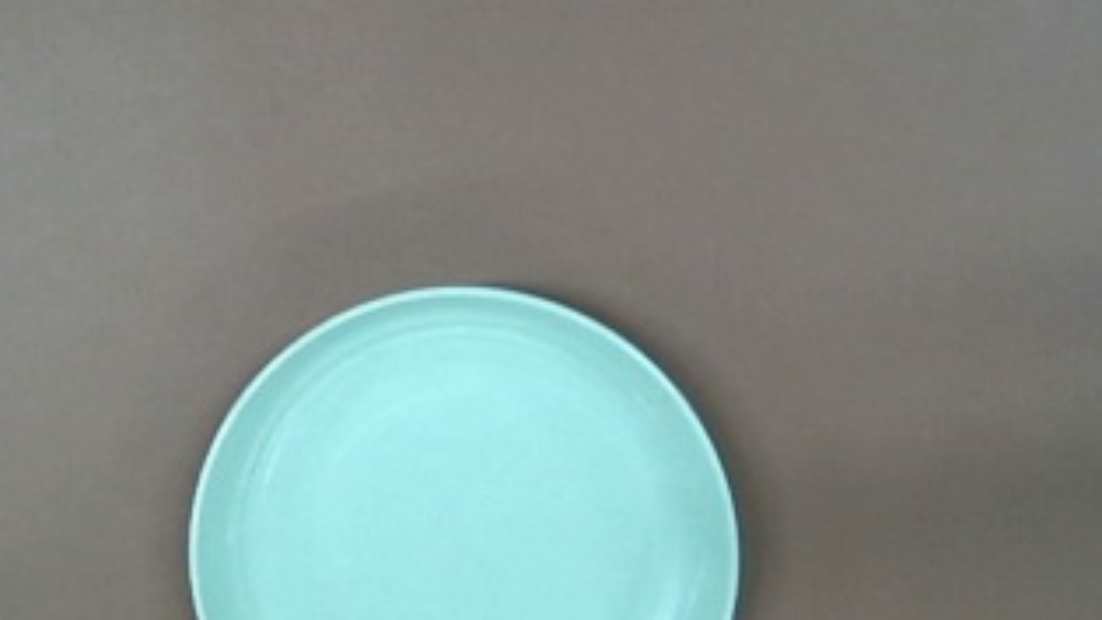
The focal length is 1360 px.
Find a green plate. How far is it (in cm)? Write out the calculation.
Location: (463, 548)
Edge pixels: (190, 556), (736, 556)
Size in pixels = 736 - 190 = 546 px
Physical size: about 19.9 cm
Distance from the camera = focal length * physical size / size in pixels = 1360 * 19.9 / 546 = 49.6 cm
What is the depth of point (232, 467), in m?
0.50
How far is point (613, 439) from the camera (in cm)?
49.9
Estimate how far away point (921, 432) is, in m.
0.50
